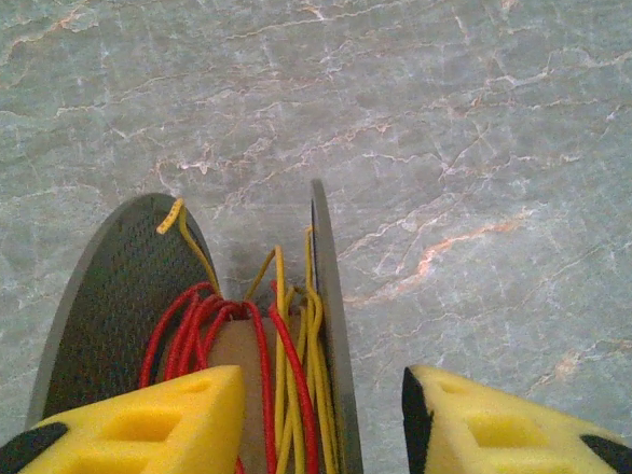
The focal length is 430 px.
From where the picture was taken, point x=231, y=127 is about 292 millimetres away.
From where the picture was taken, point x=373, y=413 is about 273 millimetres away.
From where the picture was taken, point x=104, y=96 is about 293 millimetres away.
From where the picture was taken, point x=553, y=39 is about 302 millimetres away.
From where the picture was taken, point x=137, y=432 is about 74 millimetres away.
From where the picture was taken, point x=259, y=140 is about 291 millimetres away.
Along the camera's viewing axis, point x=145, y=189 is 287 millimetres out.
